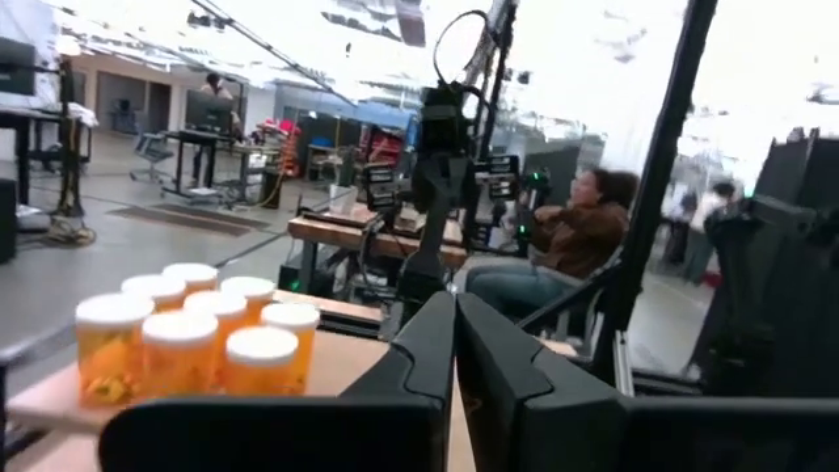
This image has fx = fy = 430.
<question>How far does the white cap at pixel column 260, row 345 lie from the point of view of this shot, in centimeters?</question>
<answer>27.6</answer>
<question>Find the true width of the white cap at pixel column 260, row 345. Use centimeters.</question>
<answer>4.4</answer>
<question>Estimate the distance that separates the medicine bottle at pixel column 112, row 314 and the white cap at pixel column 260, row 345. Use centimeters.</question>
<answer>10.4</answer>
